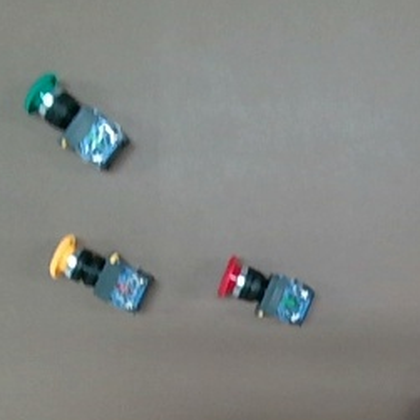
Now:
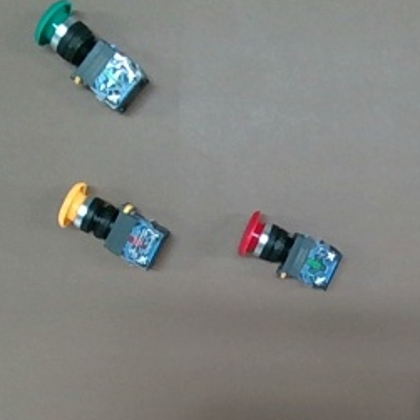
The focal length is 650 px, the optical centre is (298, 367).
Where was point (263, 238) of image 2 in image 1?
[240, 280]
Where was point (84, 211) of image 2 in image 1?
[74, 262]
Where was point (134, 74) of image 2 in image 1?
[116, 136]
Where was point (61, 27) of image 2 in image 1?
[47, 96]
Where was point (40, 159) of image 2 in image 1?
[32, 216]
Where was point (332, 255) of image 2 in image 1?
[305, 293]
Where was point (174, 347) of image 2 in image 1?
[162, 384]
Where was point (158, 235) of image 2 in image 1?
[143, 281]
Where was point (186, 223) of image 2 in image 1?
[169, 269]
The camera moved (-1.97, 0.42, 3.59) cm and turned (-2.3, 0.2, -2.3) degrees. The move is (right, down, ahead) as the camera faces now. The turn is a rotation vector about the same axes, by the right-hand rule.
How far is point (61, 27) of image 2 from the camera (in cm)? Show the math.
Same point in image 1: (47, 96)
Lens distortion: too large to triangulate
Depth ≈ 46.4 cm
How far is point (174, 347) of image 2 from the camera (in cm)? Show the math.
Same point in image 1: (162, 384)
Lens distortion: small
Corrected for the turn = (162, 384) rotated by (2.3, -0.2, 2.3) degrees = (160, 352)
Shift in x = 160 - 174 = -14 px
Pixels from centre = 160 - 298 = -138 px
Depth = (focal length · move right - pixels from centre · move ahead) / shift = (650 · (-1.97) - (-138) · 3.59) / (-14) = (-1280.5 - (-495.42)) / (-14) = -785.08 / (-14) = 56.1 cm
